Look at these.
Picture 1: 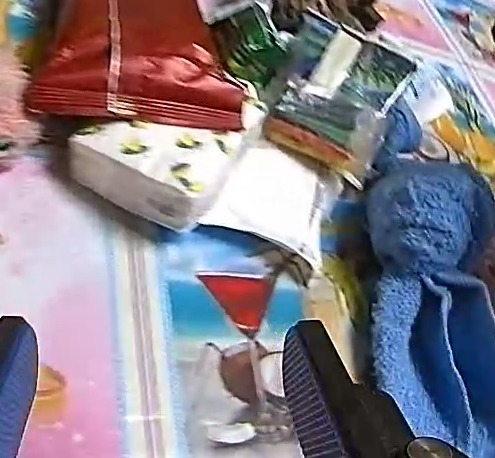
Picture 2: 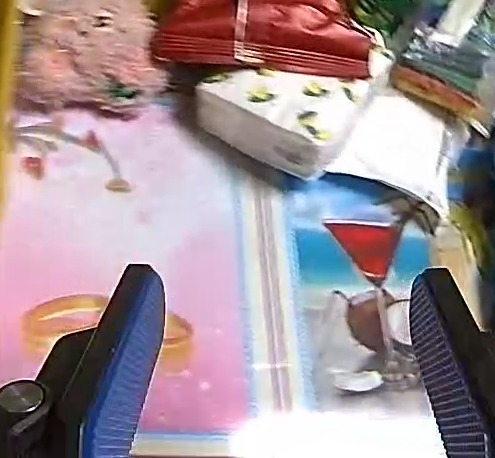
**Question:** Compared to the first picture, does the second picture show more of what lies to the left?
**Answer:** Yes.

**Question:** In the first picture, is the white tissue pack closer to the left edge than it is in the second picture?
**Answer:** Yes.

